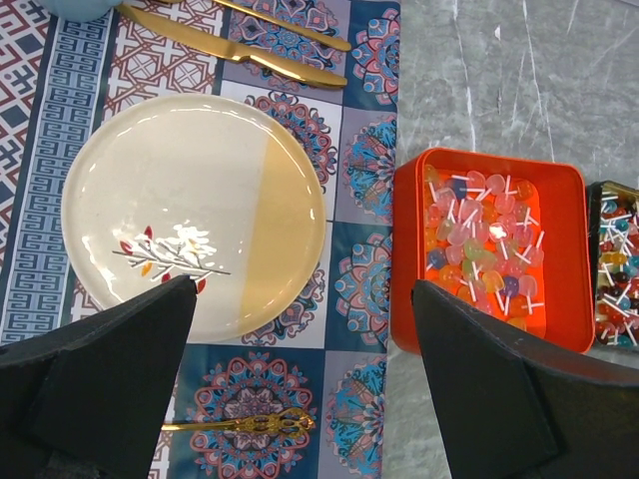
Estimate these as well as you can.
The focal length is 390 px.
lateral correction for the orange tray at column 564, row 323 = right 25.5 cm
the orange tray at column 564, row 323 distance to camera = 39.3 cm
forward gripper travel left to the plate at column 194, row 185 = 16.2 cm
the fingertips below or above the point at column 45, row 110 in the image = below
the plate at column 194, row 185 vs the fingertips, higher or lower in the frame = higher
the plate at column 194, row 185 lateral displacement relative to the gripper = left 10.0 cm
